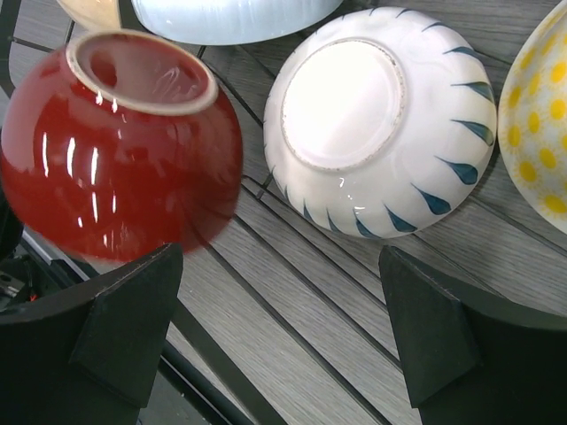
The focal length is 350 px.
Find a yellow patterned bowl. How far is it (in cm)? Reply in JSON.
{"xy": [532, 119], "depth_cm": 11.5}
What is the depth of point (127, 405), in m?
0.100
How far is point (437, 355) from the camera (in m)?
0.094
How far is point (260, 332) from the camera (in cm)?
25.6
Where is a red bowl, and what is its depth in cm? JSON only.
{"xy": [120, 158], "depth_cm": 13.1}
